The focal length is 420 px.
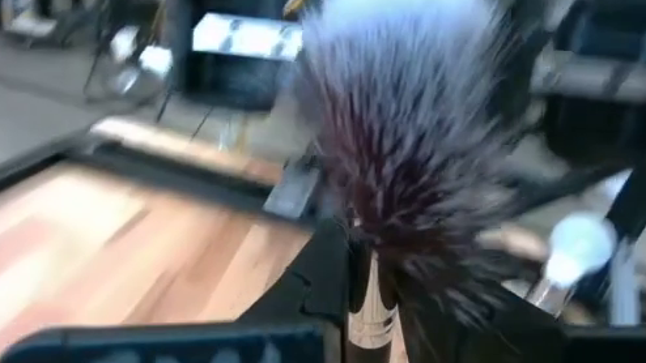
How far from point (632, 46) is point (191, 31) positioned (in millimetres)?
160

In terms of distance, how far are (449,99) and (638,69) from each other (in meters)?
0.112

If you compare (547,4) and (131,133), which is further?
(131,133)

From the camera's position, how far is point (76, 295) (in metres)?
0.379

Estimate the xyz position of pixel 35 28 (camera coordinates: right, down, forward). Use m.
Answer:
(-2.423, -1.300, 3.574)

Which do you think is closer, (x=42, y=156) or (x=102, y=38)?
(x=42, y=156)

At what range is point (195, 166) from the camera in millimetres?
616

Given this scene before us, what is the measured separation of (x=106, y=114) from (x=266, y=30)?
298.9 centimetres

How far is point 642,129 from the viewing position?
0.467 ft

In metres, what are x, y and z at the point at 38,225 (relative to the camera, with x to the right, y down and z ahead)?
(-0.295, 0.045, 0.448)

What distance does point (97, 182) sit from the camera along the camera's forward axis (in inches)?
21.54

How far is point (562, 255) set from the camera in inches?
17.10

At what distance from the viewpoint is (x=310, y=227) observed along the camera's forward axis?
55.8 centimetres

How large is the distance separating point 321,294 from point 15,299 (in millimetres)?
396

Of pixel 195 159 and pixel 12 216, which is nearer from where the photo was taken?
pixel 12 216

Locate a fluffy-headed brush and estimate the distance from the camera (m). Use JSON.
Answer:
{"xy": [399, 109], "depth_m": 0.075}

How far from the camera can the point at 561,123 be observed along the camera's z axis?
0.491 feet

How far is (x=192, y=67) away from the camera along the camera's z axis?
0.167 m
